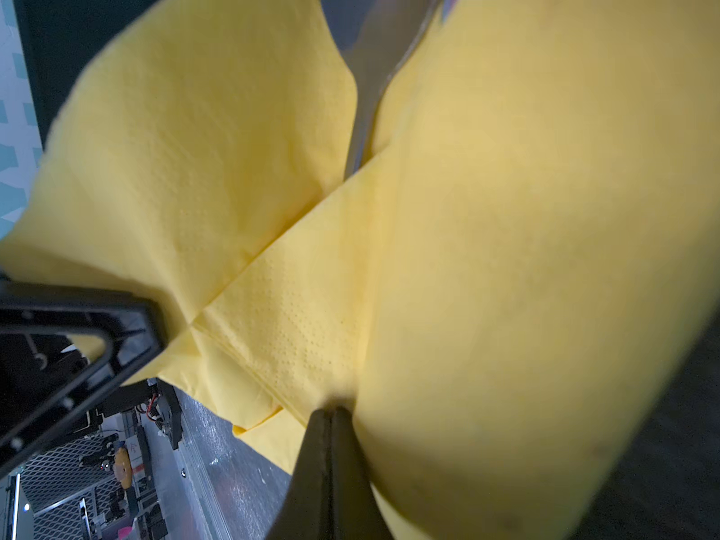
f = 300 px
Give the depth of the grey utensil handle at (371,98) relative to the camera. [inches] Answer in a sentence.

The grey utensil handle at (371,98) has a depth from the camera of 2.4 inches.

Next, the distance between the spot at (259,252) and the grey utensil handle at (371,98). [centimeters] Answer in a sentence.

The distance from the spot at (259,252) to the grey utensil handle at (371,98) is 4.4 centimeters.

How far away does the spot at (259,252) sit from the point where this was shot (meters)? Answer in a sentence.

The camera sees the spot at (259,252) at a depth of 0.078 meters.

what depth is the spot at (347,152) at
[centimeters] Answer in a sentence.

The z-distance from the camera to the spot at (347,152) is 7.0 centimeters.

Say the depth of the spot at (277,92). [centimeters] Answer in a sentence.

From the lens, the spot at (277,92) is about 6.3 centimeters away.

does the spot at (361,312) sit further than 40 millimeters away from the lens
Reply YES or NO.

YES

